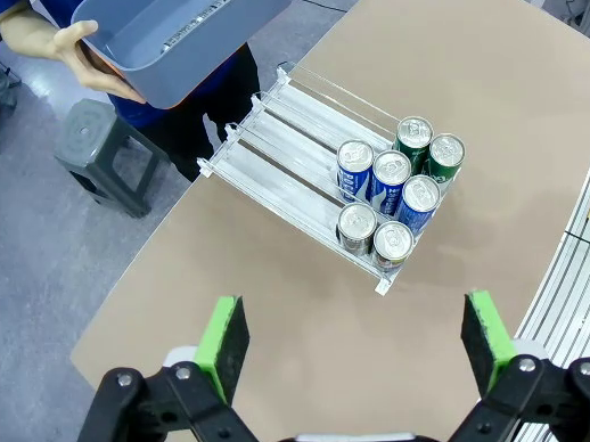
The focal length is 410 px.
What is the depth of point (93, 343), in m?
0.568
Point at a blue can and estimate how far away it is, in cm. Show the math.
Location: (391, 168)
Edge pixels: (373, 178), (402, 185)
Apparent size = sqrt((402 - 373)^2 + (185 - 178)^2) = 30 px
Real size: about 4.1 cm
Depth = focal length * real size / apparent size = 410 * 4.1 / 30 = 56.0 cm
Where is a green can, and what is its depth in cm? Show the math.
Location: (414, 130)
Edge pixels: (396, 140), (428, 149)
Apparent size = sqrt((428 - 396)^2 + (149 - 140)^2) = 33 px
Real size: about 4.6 cm
Depth = focal length * real size / apparent size = 410 * 4.6 / 33 = 57.2 cm
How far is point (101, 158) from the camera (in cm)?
125.6
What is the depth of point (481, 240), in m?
0.656
